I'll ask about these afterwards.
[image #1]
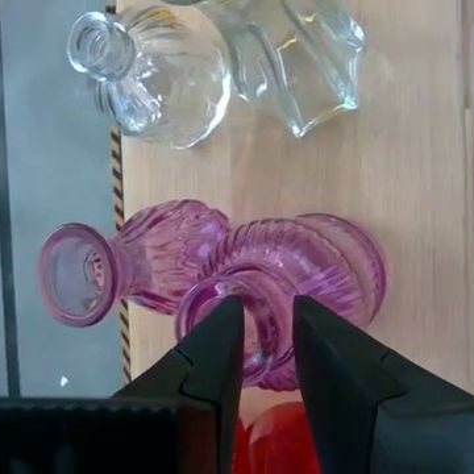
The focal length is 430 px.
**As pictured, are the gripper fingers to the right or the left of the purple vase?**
right

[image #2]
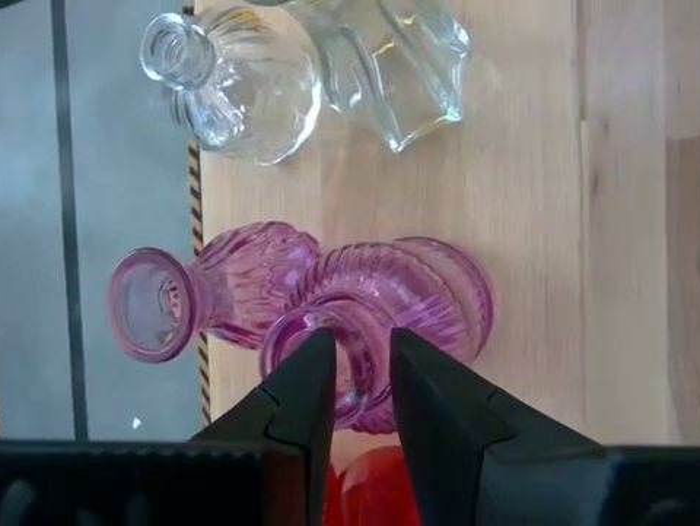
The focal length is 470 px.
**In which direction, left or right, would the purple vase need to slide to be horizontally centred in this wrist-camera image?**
right

